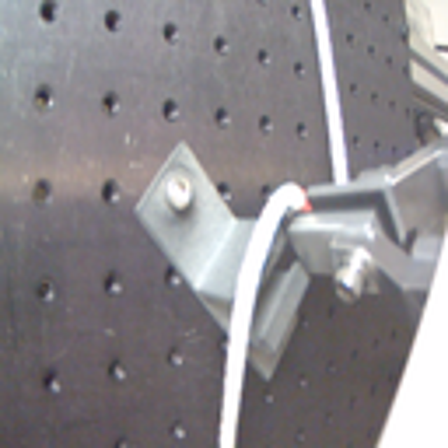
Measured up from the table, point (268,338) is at 28 millimetres.
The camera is 128 millimetres above the table.
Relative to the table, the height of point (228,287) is 22 millimetres.
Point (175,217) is 0 millimetres above the table.
